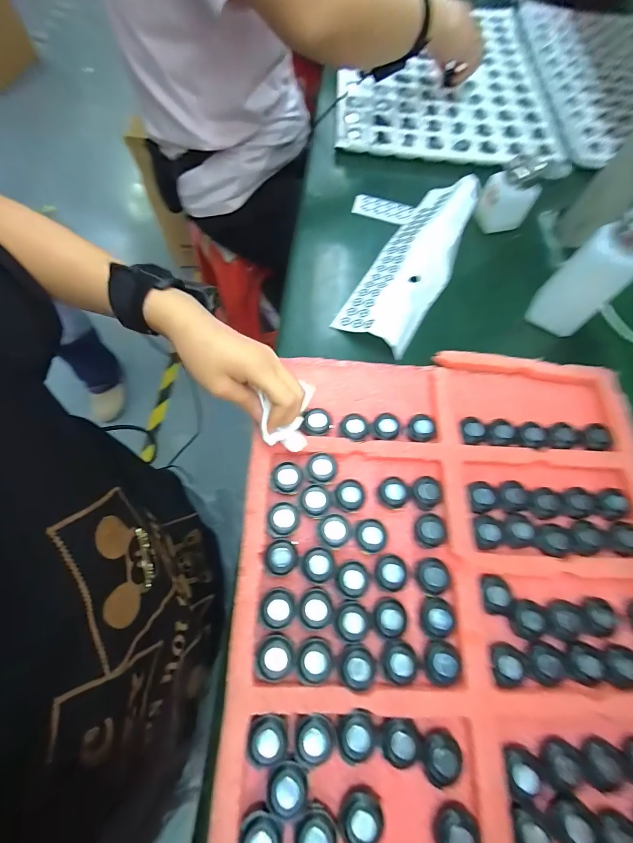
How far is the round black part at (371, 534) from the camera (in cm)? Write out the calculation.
Endpoints: (371, 519), (371, 553)
Physical size ≈ 2.9 cm
Apparent size = 553 − 519 = 34 px
Focal length ≈ 330 px
Depth = focal length × physical size / apparent size = 330 × 2.9 / 34 = 28.1 cm
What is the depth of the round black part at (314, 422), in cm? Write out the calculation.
Endpoints: (302, 422), (331, 422)
Physical size ≈ 2.8 cm
Apparent size = 331 − 302 = 29 px
Depth = focal length × physical size / apparent size = 330 × 2.8 / 29 = 31.9 cm
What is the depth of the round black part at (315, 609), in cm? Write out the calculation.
Endpoints: (315, 589), (315, 629)
Physical size ≈ 3.2 cm
Apparent size = 629 − 589 = 40 px
Depth = focal length × physical size / apparent size = 330 × 3.2 / 40 = 26.4 cm
